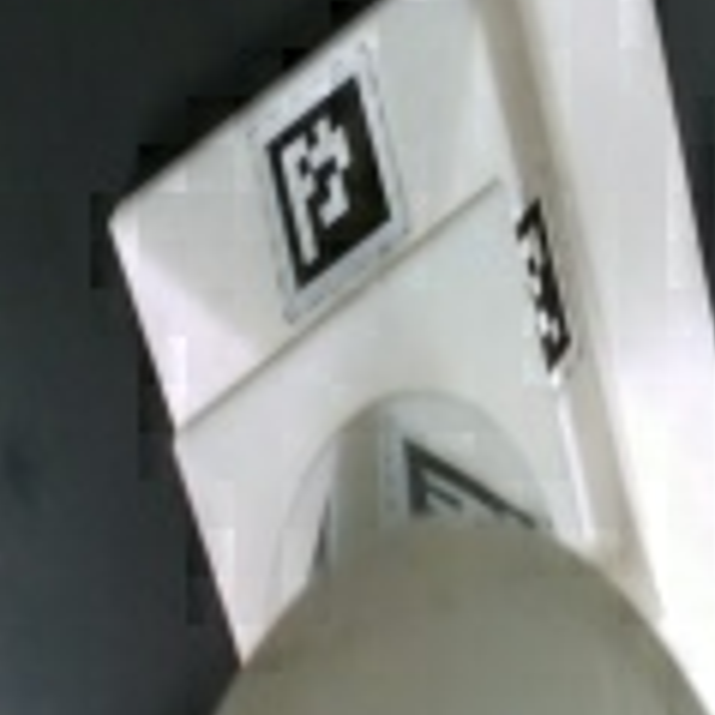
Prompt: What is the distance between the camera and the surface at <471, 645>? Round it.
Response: roughly 8 cm

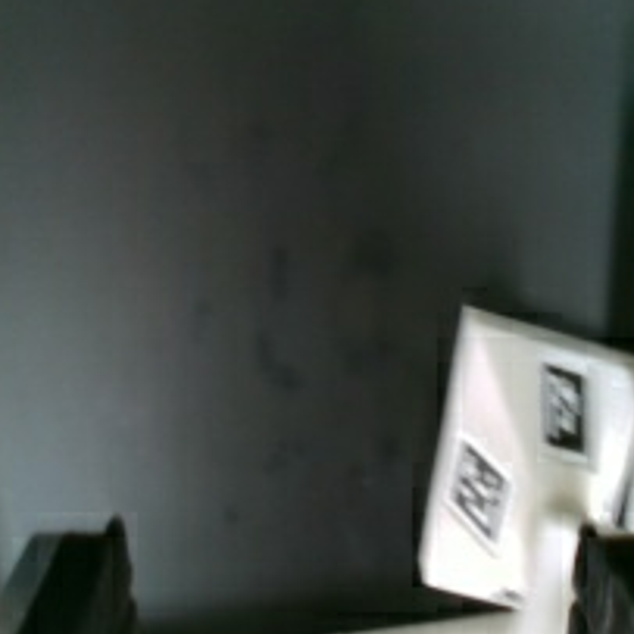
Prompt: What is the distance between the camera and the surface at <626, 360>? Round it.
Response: roughly 23 cm

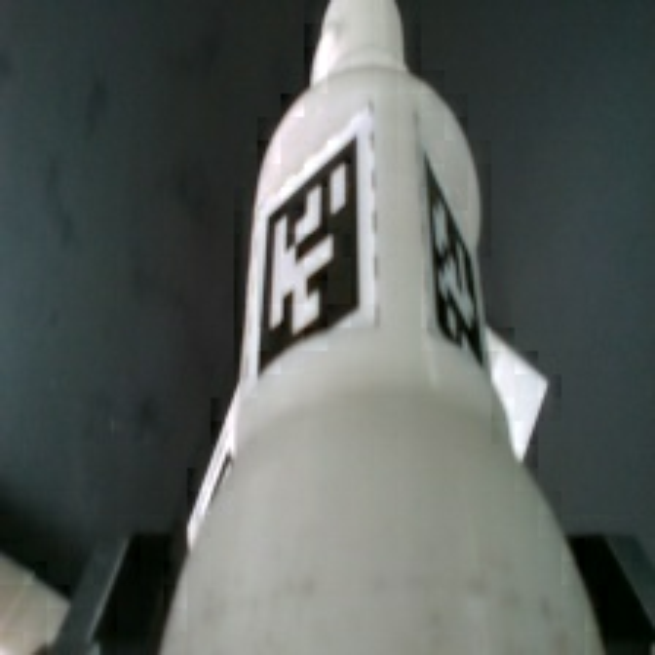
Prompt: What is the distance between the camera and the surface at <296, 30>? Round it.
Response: roughly 19 cm

